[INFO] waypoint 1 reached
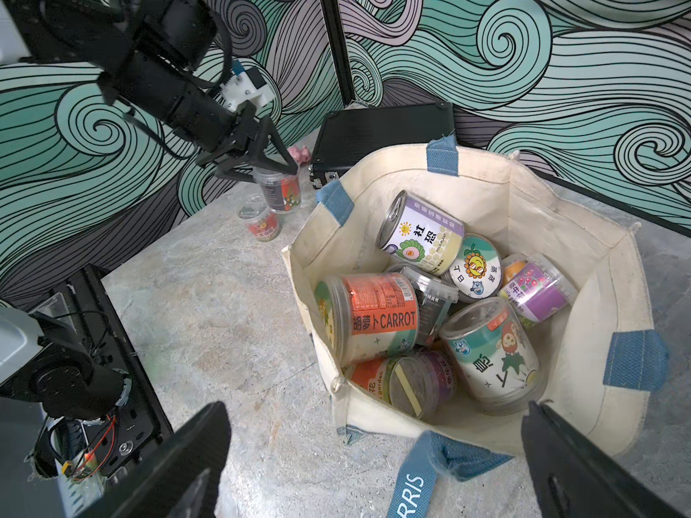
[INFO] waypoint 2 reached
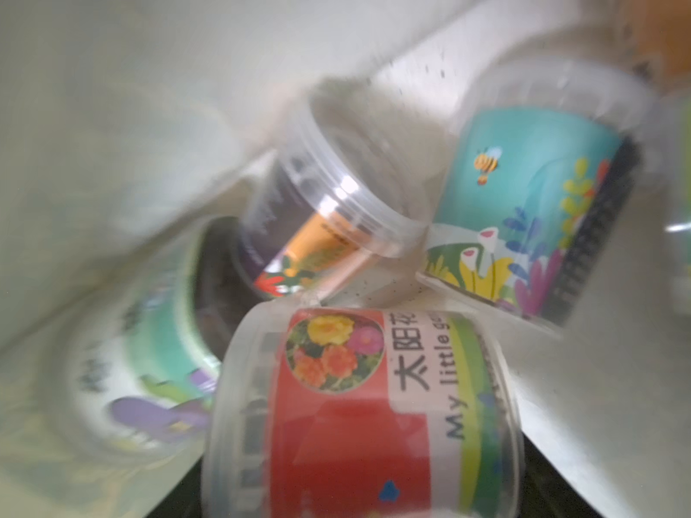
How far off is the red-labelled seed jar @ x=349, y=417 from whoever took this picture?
61 mm

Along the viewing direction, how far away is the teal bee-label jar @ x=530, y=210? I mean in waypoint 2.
85 mm

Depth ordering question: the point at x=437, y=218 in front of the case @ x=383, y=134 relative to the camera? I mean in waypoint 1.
Yep

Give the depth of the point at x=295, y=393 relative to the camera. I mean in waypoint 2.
64 mm

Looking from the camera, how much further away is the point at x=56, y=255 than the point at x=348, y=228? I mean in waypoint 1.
312 mm

